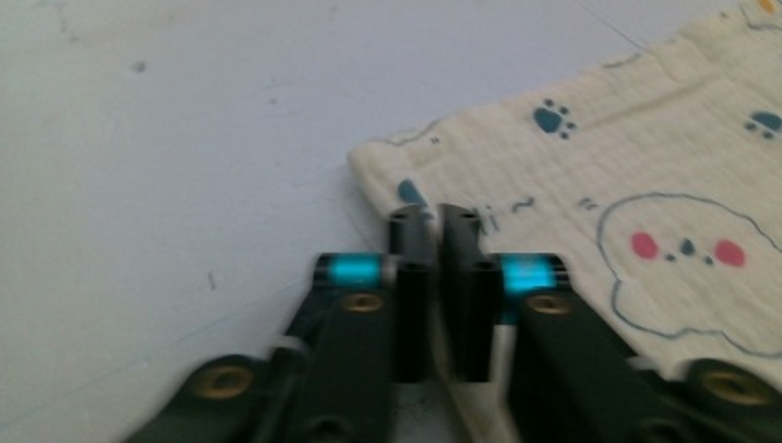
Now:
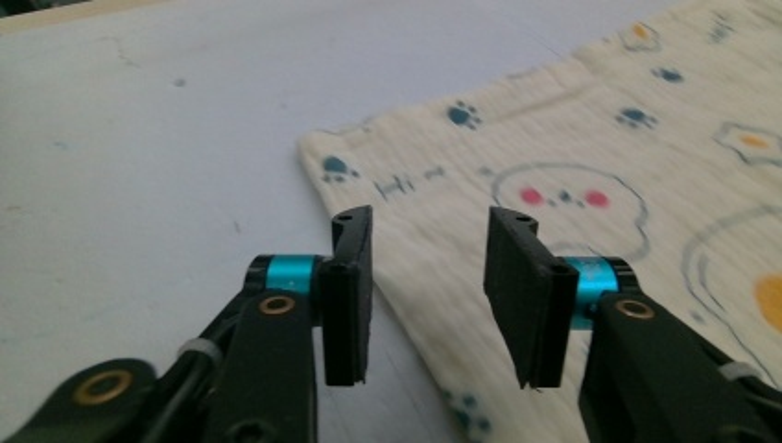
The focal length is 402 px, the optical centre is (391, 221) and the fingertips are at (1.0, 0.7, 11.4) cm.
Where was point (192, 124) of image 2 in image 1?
[156, 126]
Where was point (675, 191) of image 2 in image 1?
out of view
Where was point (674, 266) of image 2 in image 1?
out of view
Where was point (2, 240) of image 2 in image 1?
out of view
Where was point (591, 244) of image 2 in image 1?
[727, 329]
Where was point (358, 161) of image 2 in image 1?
[426, 186]
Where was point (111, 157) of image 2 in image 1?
[47, 174]
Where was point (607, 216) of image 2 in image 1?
[745, 282]
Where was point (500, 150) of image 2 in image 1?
[603, 171]
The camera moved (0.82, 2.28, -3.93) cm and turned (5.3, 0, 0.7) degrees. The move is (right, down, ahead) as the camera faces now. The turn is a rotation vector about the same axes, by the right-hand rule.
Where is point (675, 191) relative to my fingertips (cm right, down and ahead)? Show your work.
Same point in image 1: out of view, so can't triangulate
Estimated depth ≈ 16.1 cm
Right of the camera = (x − centre x) × depth / focal length = (675 − 391) × 16.1 / 402 = 11.4 cm
Down from the camera = (y − centre y) × depth / focal length = (191 − 221) × 16.1 / 402 = -1.2 cm
From the fingertips = (right, down, depth) − fingertips = (11.4, -1.2, 16.1) − (1.0, 0.7, 11.4) = (10.4, -1.9, 4.7) cm
Between the fingers? no
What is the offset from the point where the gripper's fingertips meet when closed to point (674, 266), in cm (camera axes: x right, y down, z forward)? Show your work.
Same point in image 1: out of view, so can't triangulate
Estimated depth ≈ 14.0 cm
Right of the camera = (x − centre x) × depth / focal length = (674 − 391) × 14.0 / 402 = 9.9 cm
Down from the camera = (y − centre y) × depth / focal length = (266 − 221) × 14.0 / 402 = 1.6 cm
From the fingertips = (right, down, depth) − fingertips = (9.9, 1.6, 14.0) − (1.0, 0.7, 11.4) = (8.9, 0.9, 2.6) cm
Between the fingers? no
